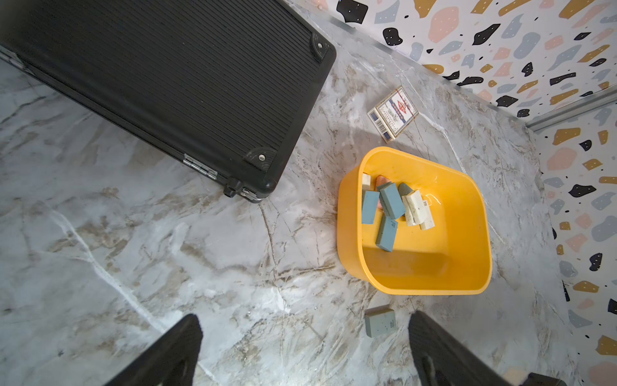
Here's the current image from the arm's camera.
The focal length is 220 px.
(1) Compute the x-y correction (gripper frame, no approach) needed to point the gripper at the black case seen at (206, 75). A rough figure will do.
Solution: Left 9 centimeters, then up 9 centimeters.
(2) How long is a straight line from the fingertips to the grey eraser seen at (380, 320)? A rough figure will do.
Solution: 24 centimeters.
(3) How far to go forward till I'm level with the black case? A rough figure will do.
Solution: 16 centimeters.
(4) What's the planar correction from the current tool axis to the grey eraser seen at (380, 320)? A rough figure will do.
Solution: Right 10 centimeters, then down 18 centimeters.
